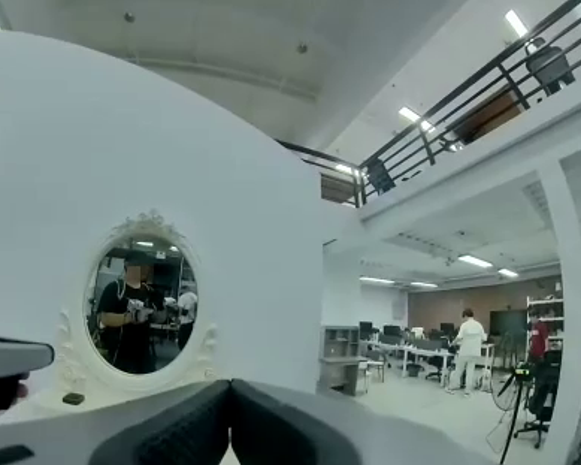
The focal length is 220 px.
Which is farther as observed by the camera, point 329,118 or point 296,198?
point 329,118

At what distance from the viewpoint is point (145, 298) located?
71.9 cm

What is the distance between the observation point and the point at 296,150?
3.555 metres

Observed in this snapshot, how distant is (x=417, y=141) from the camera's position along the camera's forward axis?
2.995 m

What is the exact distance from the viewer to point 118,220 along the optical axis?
75.4 cm

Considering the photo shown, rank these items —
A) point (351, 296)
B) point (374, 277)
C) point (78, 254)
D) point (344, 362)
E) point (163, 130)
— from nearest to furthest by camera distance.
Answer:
point (78, 254) → point (163, 130) → point (344, 362) → point (351, 296) → point (374, 277)

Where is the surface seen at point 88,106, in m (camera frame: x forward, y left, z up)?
(0.840, 0.989, 0.730)

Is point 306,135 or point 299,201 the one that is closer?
point 299,201

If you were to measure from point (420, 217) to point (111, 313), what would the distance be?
9.963 ft

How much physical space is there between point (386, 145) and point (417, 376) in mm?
4922

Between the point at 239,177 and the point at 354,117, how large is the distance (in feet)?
13.471

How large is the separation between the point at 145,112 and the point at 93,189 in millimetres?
493

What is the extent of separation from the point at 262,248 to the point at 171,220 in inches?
16.28

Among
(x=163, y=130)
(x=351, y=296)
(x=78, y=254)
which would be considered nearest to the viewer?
(x=78, y=254)

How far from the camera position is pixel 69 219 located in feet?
2.170

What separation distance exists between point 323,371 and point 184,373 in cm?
361.2

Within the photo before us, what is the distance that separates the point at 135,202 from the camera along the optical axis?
0.806 meters

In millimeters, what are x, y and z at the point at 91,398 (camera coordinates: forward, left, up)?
(452, 674, -573)

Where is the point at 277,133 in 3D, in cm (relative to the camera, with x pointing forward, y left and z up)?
(576.9, 27.0, 253.4)

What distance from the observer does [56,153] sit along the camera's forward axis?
703mm

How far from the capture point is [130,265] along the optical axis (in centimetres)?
72.9

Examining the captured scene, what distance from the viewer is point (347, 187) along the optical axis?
3.821m

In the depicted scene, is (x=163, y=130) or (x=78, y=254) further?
(x=163, y=130)
